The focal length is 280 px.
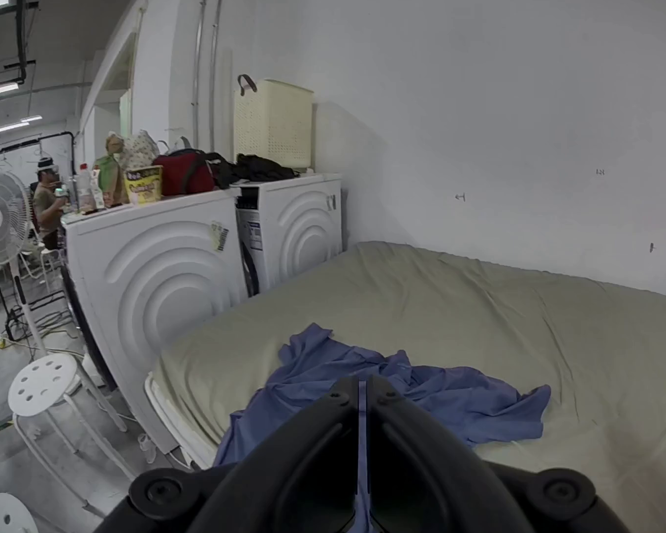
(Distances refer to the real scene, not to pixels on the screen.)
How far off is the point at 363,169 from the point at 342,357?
112.5 centimetres

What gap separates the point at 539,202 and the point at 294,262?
111.6 cm

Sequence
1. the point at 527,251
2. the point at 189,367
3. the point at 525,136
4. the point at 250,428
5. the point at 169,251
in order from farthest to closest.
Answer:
the point at 527,251, the point at 525,136, the point at 169,251, the point at 189,367, the point at 250,428

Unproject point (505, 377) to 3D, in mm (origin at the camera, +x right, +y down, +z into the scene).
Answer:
(346, 234, 471)

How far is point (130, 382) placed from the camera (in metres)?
0.671

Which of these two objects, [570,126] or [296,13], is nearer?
[570,126]

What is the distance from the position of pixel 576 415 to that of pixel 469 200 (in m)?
1.037

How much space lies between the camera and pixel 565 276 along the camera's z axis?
893 millimetres

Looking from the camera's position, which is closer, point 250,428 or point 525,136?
point 250,428

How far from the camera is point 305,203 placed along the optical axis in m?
1.193

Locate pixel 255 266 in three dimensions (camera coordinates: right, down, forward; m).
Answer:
(-0.311, -0.001, 1.093)

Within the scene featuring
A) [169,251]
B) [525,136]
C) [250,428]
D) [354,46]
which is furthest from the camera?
[354,46]

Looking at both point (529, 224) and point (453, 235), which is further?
point (453, 235)

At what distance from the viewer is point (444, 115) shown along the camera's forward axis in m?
1.097

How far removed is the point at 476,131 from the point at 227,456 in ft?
4.598

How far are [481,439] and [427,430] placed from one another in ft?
1.371

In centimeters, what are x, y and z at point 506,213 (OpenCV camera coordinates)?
(77.4, -23.7, 107.7)

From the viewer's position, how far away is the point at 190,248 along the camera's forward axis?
31.02 inches

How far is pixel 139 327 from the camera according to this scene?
681 millimetres

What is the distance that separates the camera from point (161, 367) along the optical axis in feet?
1.881

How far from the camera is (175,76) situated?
1.260 m

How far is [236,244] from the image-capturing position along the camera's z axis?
936 millimetres

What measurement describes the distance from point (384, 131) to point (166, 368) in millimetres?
1353
